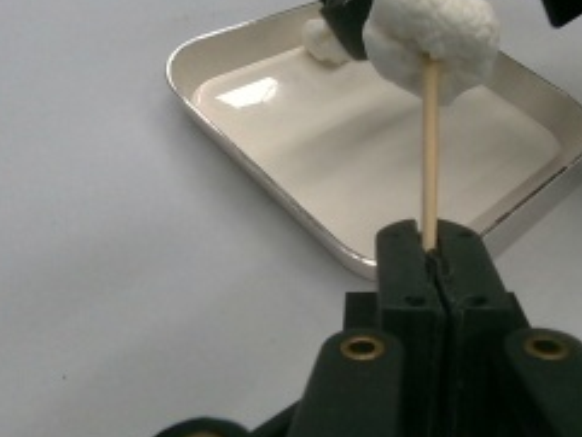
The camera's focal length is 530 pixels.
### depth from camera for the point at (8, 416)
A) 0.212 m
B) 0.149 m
B)

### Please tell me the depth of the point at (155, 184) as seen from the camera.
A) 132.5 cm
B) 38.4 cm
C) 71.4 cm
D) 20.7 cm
D)

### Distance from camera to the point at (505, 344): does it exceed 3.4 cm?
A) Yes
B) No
A)

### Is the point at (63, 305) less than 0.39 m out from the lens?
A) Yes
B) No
A)

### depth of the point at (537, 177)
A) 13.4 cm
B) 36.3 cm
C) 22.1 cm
C)

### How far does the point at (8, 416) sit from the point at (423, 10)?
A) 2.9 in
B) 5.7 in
B)

